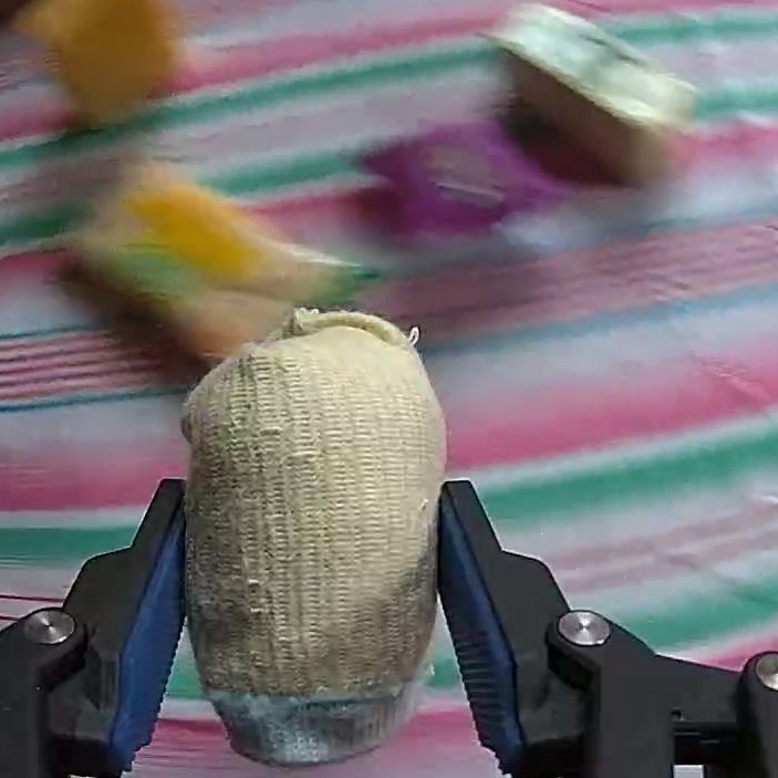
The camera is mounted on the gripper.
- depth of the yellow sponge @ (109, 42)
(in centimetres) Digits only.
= 25
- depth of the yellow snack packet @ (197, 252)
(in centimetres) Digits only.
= 22
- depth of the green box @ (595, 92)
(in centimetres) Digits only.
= 21
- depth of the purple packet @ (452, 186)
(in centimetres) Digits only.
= 20
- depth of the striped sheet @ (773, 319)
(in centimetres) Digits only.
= 19
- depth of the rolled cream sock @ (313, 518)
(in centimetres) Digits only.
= 9
